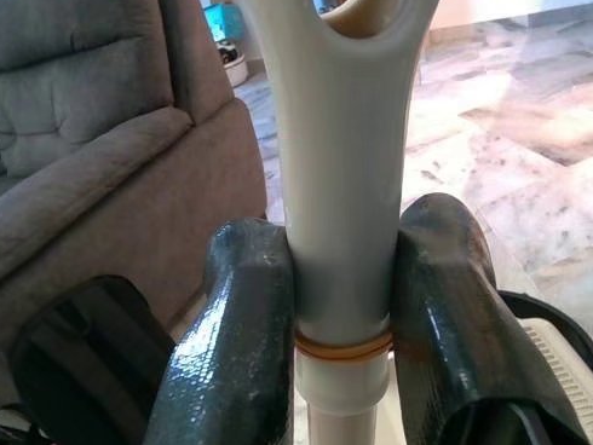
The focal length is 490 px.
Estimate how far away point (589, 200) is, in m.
1.274
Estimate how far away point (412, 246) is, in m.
0.090
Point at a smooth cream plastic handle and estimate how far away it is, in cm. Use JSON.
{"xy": [341, 65], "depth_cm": 6.4}
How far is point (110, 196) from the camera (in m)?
1.028
